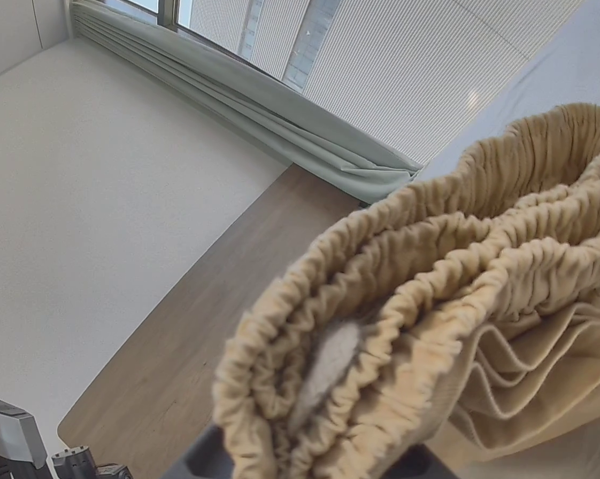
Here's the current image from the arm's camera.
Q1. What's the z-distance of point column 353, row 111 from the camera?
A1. ~111.1 centimeters.

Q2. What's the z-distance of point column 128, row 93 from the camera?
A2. ~129.2 centimeters.

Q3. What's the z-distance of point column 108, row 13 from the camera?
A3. ~114.7 centimeters.

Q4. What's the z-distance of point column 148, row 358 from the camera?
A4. ~79.3 centimeters.

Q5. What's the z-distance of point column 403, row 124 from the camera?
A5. ~103.7 centimeters.

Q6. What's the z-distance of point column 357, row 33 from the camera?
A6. ~89.3 centimeters.

